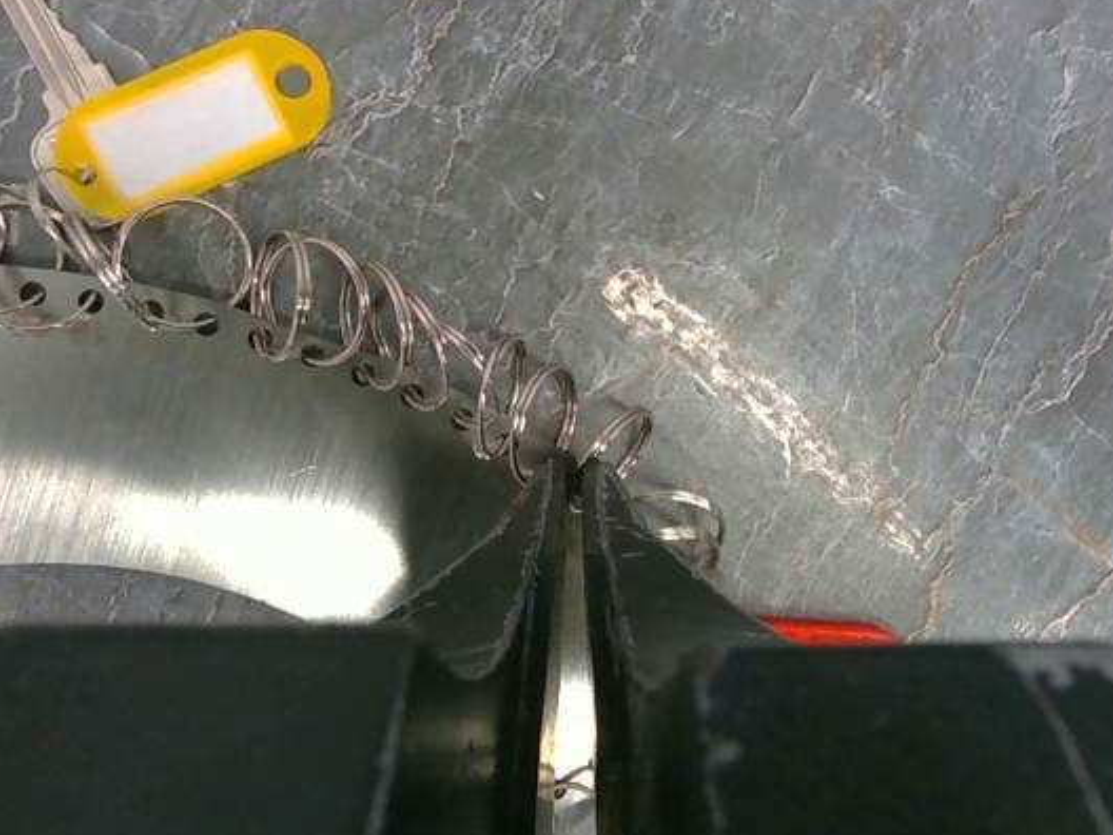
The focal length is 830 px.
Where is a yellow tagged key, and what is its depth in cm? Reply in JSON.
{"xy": [222, 112], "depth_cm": 14.4}
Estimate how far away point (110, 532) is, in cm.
14.7
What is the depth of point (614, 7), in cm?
15.6
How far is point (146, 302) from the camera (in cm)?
14.4
